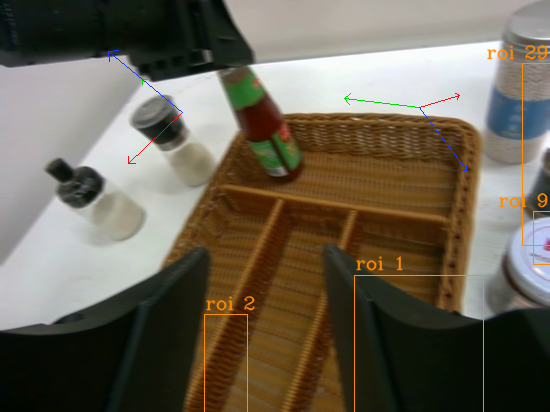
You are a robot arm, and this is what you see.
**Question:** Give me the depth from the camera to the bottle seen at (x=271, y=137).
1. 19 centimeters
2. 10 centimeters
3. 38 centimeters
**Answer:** 3

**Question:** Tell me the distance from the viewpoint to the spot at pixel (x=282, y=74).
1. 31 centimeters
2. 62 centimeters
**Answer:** 2

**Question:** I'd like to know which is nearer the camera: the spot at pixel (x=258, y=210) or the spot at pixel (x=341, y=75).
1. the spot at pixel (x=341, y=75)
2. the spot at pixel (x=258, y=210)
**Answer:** 2

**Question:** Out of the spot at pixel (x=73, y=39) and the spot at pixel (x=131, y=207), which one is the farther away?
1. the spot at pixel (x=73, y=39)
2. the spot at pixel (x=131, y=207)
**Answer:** 2

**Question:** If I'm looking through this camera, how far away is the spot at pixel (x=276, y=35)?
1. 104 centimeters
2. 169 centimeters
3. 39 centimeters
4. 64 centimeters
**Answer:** 4

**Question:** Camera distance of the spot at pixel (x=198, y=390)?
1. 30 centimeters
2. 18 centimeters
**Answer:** 1

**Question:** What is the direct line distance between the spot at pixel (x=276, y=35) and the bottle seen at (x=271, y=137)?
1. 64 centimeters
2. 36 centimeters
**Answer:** 2

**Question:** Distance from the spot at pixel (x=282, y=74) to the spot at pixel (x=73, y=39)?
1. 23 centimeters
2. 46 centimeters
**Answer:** 2

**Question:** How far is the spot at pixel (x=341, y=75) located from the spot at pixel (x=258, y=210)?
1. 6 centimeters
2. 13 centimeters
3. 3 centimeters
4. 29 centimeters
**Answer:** 4

